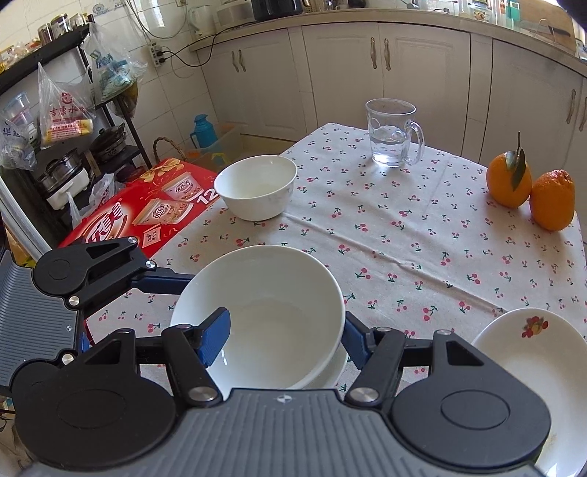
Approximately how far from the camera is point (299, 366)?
141mm

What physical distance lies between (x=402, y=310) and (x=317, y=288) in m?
0.134

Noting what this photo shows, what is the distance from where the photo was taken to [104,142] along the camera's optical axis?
3.559 ft

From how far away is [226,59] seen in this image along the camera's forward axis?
131.5 centimetres

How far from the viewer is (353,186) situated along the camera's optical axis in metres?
0.383

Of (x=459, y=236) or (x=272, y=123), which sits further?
(x=272, y=123)

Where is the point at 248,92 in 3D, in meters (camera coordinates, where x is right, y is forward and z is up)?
(-0.213, 1.432, 0.955)

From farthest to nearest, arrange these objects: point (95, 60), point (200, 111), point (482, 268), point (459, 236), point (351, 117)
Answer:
point (200, 111)
point (351, 117)
point (95, 60)
point (459, 236)
point (482, 268)

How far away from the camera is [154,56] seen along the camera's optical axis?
116.4 centimetres

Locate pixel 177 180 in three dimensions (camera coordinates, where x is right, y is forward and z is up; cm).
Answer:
(-23.1, 55.0, 15.5)

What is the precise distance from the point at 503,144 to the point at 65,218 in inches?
76.79

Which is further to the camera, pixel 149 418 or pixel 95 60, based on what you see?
pixel 95 60

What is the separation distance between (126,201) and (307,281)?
552 mm

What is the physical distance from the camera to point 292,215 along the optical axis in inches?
14.17

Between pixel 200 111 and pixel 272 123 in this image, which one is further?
pixel 200 111

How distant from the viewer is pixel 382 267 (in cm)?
27.9

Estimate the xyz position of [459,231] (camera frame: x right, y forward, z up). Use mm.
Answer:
(221, 292, 26)

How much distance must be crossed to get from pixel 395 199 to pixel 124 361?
14.32 inches

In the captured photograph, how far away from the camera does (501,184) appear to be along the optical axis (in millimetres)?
281

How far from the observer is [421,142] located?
33.6 cm

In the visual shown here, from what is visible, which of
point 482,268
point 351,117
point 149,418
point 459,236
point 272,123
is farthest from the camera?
point 272,123

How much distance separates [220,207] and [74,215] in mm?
925

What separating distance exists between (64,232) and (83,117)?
574 mm
